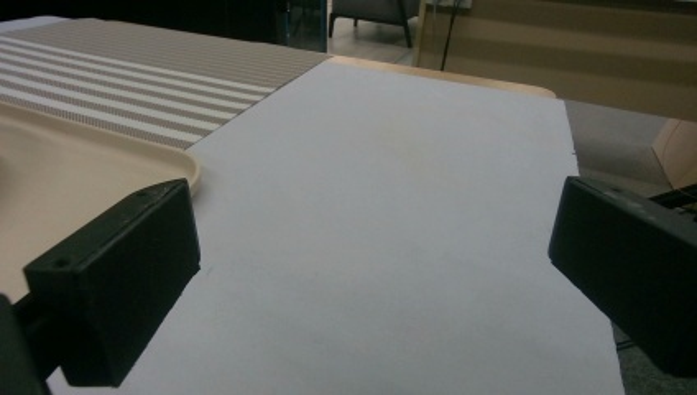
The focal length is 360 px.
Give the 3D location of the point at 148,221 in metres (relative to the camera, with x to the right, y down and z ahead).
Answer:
(-0.039, 0.005, 0.070)

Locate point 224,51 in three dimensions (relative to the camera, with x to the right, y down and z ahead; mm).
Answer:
(-164, -192, 472)

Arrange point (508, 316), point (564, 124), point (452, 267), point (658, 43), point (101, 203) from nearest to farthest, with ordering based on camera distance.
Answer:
1. point (508, 316)
2. point (452, 267)
3. point (101, 203)
4. point (564, 124)
5. point (658, 43)

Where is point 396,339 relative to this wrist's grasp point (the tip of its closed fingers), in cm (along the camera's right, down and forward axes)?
(1.1, 5.2, 3.4)

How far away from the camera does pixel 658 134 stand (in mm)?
1831

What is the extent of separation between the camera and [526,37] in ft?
4.301

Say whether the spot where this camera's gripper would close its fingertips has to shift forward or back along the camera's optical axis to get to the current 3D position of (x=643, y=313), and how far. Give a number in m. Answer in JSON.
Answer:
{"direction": "back", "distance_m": 0.043}

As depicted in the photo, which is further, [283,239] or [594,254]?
[283,239]

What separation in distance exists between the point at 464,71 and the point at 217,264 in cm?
147.8

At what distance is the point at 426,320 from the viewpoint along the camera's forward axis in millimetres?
154

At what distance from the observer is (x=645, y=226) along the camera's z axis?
2.72 inches

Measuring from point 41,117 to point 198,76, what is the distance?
0.505 feet

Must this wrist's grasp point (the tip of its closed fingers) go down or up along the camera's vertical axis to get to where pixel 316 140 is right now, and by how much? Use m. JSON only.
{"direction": "up", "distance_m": 0.051}

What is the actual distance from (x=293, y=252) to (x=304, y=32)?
194.0 centimetres

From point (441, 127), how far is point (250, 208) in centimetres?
18.2

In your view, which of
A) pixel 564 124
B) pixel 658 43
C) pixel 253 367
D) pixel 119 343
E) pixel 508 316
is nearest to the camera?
pixel 119 343

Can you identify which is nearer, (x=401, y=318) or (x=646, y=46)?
(x=401, y=318)

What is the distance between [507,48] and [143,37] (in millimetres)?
1273

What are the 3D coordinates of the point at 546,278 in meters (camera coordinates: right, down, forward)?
(0.098, 0.040, 0.175)

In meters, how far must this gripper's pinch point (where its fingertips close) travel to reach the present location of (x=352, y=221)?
0.095

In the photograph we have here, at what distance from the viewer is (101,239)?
0.199ft

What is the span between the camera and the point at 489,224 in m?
0.207

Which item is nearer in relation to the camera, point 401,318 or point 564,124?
point 401,318

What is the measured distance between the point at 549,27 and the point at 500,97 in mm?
1177

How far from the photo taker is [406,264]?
0.181 meters

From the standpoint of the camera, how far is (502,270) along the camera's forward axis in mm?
178

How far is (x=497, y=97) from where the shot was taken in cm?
37.2
